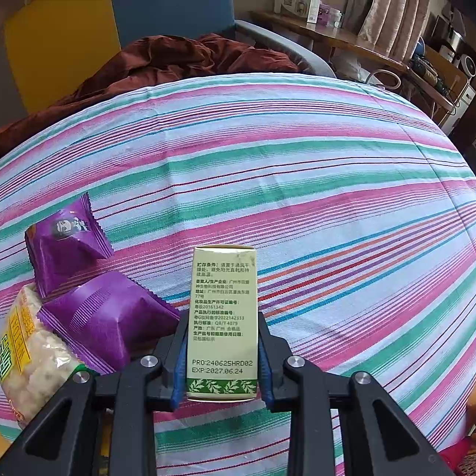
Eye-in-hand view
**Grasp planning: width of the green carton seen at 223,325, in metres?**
It's about 0.030 metres across.

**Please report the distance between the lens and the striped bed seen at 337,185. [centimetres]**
Roughly 16.2 centimetres.

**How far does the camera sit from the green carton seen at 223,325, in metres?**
0.094 metres from the camera.

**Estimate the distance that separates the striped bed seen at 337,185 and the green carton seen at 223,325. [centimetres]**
Just about 14.6 centimetres.

